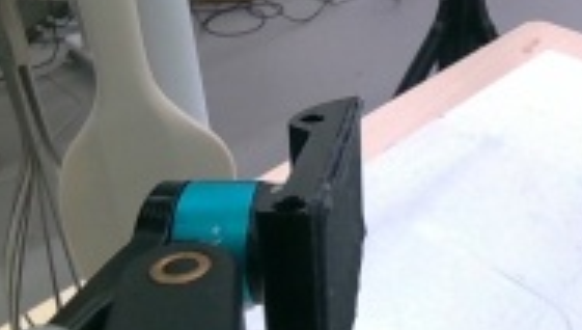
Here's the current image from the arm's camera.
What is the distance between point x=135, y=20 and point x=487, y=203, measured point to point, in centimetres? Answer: 42.5 centimetres
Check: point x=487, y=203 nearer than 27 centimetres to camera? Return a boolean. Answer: False
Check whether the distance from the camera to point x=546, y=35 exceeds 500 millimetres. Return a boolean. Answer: True
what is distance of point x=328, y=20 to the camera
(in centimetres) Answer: 228.3 centimetres
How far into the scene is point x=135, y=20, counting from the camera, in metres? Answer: 0.152 metres
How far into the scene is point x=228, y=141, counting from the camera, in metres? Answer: 1.746 metres
